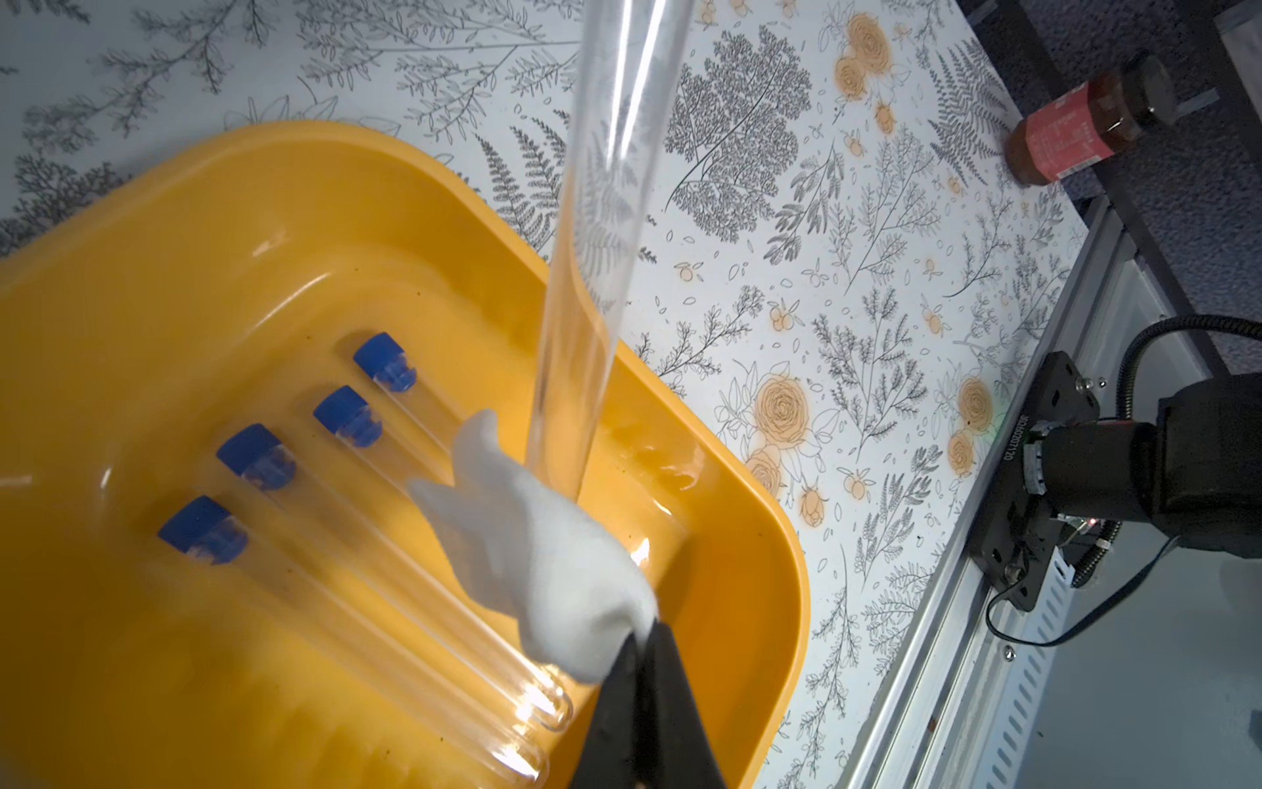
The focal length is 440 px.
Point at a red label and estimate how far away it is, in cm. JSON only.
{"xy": [1067, 146], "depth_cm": 34.8}
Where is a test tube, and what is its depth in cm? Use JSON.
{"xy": [204, 532], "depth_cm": 14.2}
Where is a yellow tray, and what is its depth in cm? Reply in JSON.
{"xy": [190, 310], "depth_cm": 13.9}
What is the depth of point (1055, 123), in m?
0.350
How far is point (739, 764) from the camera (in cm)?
15.5
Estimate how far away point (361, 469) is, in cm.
17.0
